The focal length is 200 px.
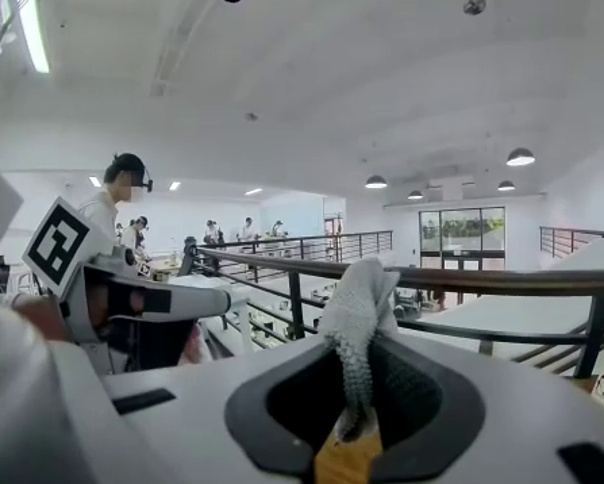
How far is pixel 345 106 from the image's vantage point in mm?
3095

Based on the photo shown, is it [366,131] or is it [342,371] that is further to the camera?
[366,131]

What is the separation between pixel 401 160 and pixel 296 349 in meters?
5.610

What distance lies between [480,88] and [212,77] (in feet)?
13.352

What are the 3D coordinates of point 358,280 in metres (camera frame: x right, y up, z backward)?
(0.030, -0.021, -0.106)

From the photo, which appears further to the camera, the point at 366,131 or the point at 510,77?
the point at 366,131

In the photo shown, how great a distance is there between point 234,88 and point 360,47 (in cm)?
191.8

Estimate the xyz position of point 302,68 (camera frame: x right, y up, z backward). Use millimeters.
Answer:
(-136, 2394, -2349)

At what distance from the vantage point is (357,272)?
0.361 feet

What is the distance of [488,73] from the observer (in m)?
1.570

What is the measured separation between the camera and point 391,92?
2.603m

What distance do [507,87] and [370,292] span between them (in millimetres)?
4095

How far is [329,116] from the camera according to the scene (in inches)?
134.16

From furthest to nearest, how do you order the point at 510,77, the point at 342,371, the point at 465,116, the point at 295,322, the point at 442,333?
the point at 465,116, the point at 510,77, the point at 295,322, the point at 442,333, the point at 342,371

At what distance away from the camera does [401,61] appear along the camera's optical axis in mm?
1981

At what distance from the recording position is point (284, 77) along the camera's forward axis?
2.536 metres

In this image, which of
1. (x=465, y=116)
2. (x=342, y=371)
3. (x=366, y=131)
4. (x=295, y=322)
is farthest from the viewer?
(x=366, y=131)

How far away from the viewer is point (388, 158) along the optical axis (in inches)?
183.57

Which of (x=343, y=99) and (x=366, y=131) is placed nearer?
(x=343, y=99)

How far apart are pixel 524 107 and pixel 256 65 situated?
14.571ft

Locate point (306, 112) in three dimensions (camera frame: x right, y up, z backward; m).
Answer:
(-0.024, 2.300, -3.321)

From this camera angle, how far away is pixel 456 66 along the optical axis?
1735mm

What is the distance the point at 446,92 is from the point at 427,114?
612 millimetres
